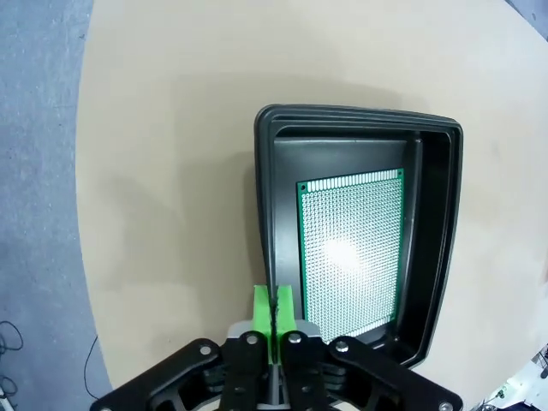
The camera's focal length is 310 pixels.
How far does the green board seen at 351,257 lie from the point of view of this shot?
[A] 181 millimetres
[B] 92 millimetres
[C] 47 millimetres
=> A
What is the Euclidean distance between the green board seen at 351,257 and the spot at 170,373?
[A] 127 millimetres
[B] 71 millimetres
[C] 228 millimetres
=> A
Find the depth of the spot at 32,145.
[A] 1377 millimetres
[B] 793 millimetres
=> B
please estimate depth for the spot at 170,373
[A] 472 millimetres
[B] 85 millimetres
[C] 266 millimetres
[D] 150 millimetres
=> B
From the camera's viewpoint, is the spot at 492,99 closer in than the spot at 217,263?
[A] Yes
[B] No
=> B
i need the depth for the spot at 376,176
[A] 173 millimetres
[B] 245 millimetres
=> A
